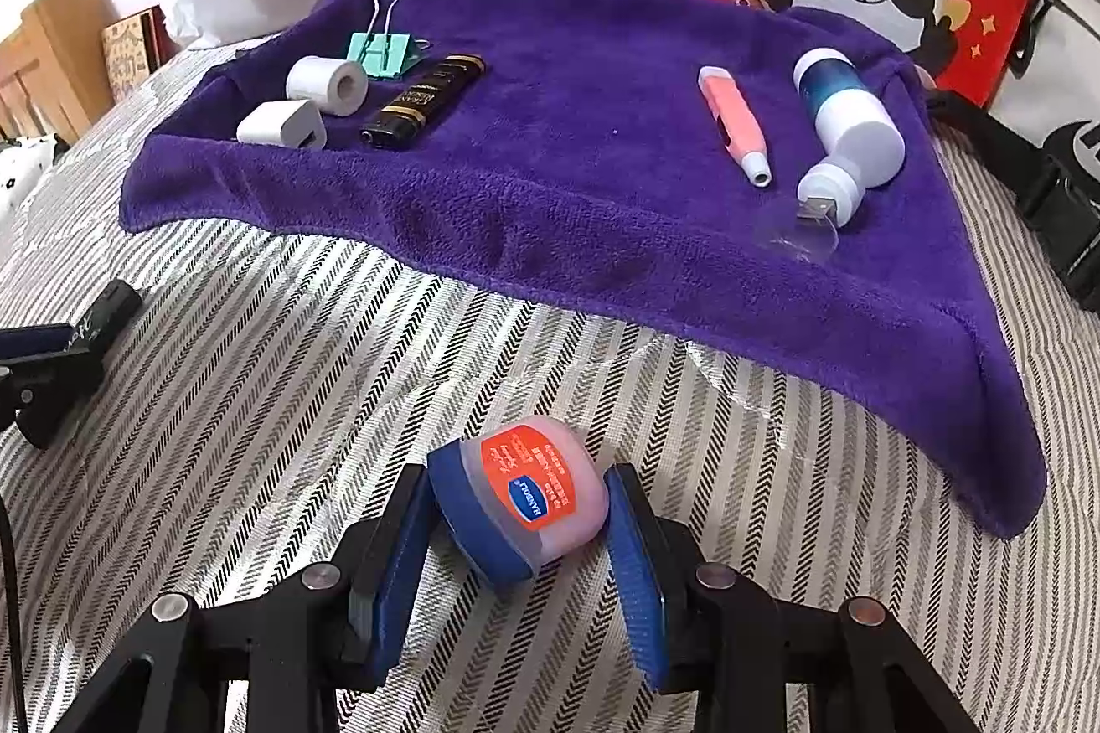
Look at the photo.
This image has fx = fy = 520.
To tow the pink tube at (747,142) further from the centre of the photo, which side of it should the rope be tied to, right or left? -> right
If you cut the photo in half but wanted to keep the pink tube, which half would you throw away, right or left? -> left
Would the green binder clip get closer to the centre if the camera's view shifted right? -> no
